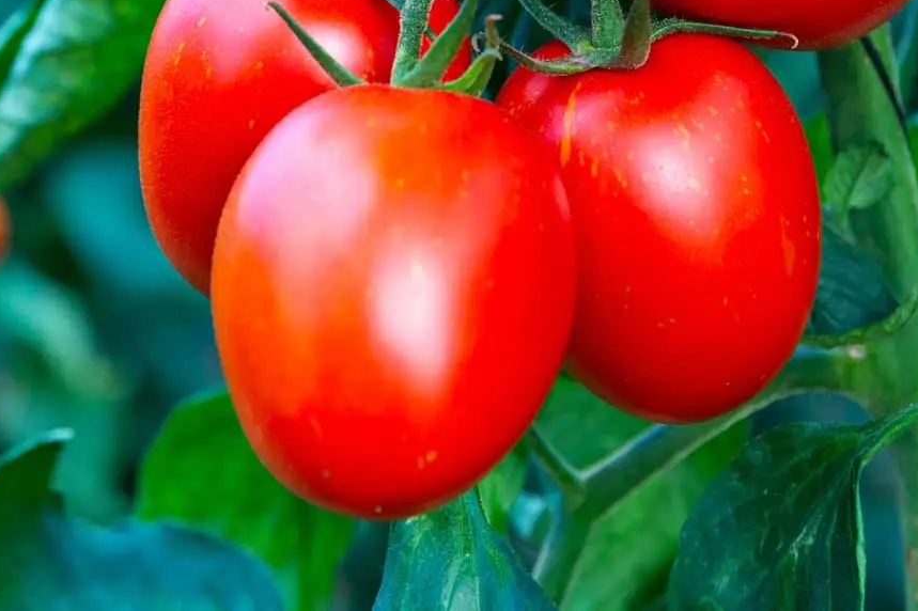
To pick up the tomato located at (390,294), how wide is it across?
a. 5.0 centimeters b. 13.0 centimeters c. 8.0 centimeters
a
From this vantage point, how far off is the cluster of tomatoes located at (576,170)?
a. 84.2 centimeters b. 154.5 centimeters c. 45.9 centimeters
c
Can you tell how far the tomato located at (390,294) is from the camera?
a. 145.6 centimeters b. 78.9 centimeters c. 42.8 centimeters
c
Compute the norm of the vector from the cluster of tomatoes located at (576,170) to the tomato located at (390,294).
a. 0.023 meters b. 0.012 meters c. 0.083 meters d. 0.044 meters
d
